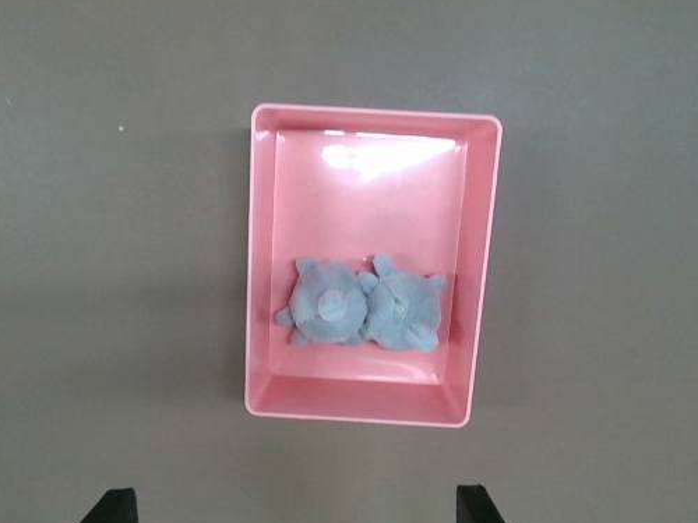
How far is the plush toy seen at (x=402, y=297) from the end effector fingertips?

43.2 cm

